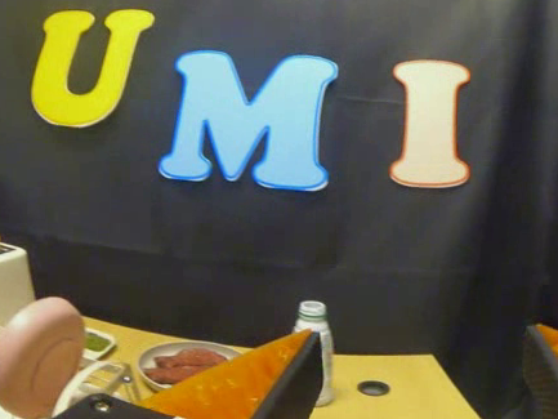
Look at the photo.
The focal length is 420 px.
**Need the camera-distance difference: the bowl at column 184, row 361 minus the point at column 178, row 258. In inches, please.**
-7.8 inches

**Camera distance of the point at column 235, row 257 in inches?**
34.1 inches

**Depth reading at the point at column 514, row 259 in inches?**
32.2 inches

